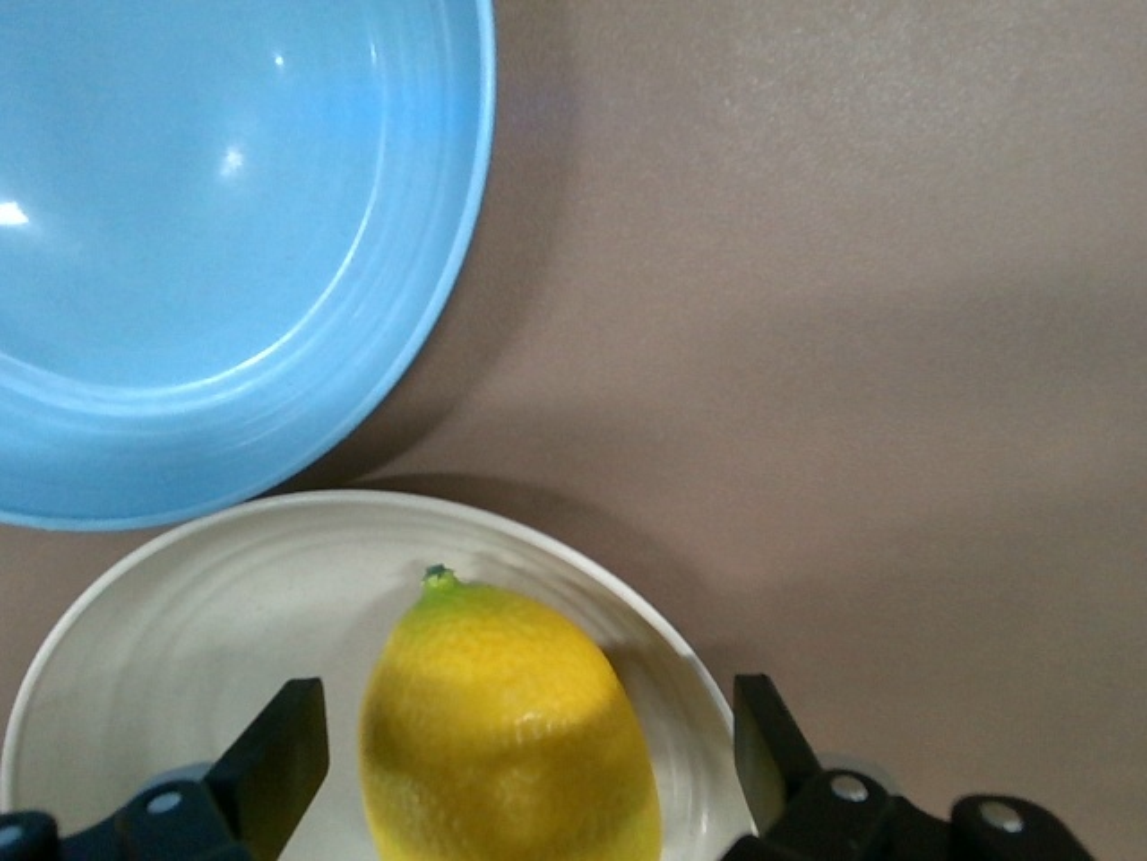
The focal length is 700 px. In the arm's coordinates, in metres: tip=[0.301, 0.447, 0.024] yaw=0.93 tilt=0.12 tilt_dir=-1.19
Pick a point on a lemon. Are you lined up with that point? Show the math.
Lemon: at (500, 718)
Where the gripper would land: (532, 686)
Offset right in the image ≈ -0.004 m
Offset up in the image ≈ 0.007 m, ignoring height (the point only appears below the landing spot because of the viewpoint)
Image right, in the arm's axes = (cos(yaw), sin(yaw)) = (cos(0.93), sin(0.93)) = (0.598, 0.802)
Image up, in the arm's axes = (-sin(yaw), cos(yaw)) = (-0.802, 0.598)
Move = offset right × image right + offset up × image up = -0.004 × (0.598, 0.802) + 0.007 × (-0.802, 0.598) = (-0.008, 0.001) m
New position = tip + move = (0.301, 0.447) + (-0.008, 0.001) = (0.293, 0.448) m
Length of the move = √((-0.008)² + 0.001²) = 0.008 m
Lined up (within 0.02 m)? 0.008 < 0.02, so yes
